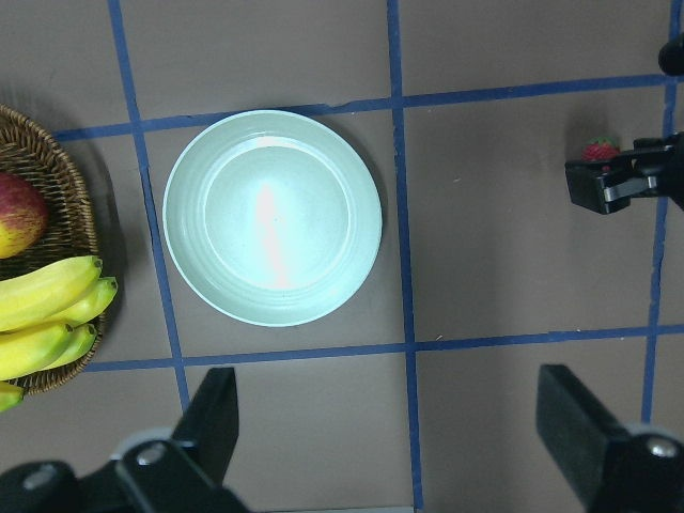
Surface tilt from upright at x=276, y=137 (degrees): 69°
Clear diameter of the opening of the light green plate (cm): 18.6 cm
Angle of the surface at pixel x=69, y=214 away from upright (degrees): 62°
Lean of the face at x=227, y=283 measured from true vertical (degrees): 68°
